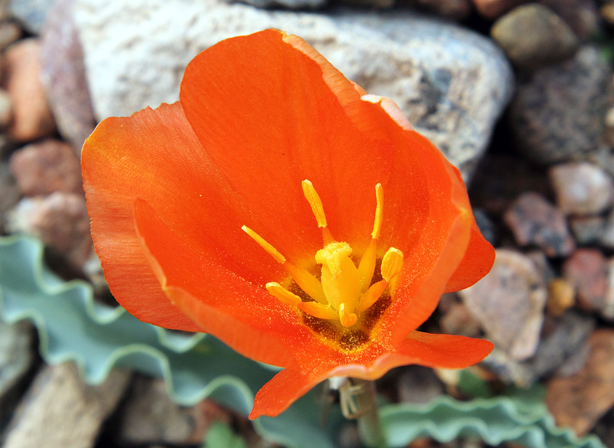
Prompt: Which is the closer of the two, the brown rock at pixel [562, 109] or the tulip petal at pixel [173, 194]?
Response: The tulip petal.

Prompt: How far is the orange tulip flower from where the picture was taken? No need to be exact.
Response: 12 centimetres.

Prompt: Guess how far the reddish pebble at pixel [46, 168] is from the lens. No need to be exact.
Response: 17 centimetres.

